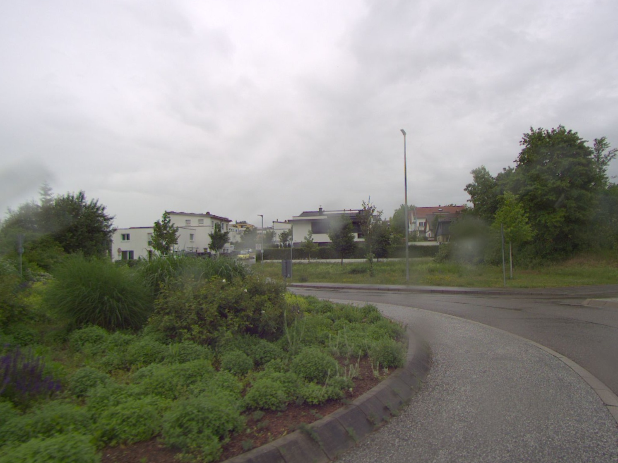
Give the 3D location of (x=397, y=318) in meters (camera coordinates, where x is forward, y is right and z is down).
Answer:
(9.25, 2.03, 1.92)

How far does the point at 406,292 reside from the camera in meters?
19.2

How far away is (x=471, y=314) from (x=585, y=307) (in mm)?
4064

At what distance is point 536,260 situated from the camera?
30670mm

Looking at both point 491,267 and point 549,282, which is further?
point 491,267

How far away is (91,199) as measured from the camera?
3941 centimetres

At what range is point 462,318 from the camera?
366 inches

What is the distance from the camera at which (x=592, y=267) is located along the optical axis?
86.2 feet

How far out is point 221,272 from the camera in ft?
21.1

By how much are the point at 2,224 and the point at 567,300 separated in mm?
42592

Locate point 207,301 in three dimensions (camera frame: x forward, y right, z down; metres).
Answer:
(5.32, -1.33, 0.89)

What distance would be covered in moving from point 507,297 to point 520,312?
4866mm

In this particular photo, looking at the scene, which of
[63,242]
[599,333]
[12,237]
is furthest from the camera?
[63,242]

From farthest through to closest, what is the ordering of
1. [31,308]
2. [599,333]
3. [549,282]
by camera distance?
[549,282] → [599,333] → [31,308]

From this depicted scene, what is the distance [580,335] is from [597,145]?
3662 centimetres

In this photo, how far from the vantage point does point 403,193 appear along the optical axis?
2236cm

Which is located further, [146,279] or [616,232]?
[616,232]

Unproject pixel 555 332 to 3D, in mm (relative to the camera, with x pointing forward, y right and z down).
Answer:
(7906, 4782, 1888)

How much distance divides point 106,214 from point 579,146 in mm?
41056

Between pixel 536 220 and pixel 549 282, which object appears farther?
pixel 536 220

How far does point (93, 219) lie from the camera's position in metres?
36.8

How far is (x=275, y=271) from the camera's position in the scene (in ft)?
123

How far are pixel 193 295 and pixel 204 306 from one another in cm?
40
